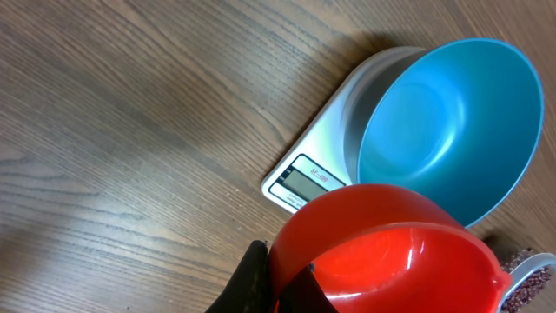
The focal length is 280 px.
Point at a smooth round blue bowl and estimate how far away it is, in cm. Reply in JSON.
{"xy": [453, 135], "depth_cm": 29.2}
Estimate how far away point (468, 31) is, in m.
0.30
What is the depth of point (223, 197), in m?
0.30
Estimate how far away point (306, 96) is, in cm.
28.6
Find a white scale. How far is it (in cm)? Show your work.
Pixel: (315, 169)
Edge pixels: (287, 209), (419, 47)
Apparent size = √((419 − 287)² + (209 − 47)²) = 209 px
Physical size ≈ 20.6 cm
Depth = focal length × physical size / apparent size = 280 × 20.6 / 209 = 27.6 cm
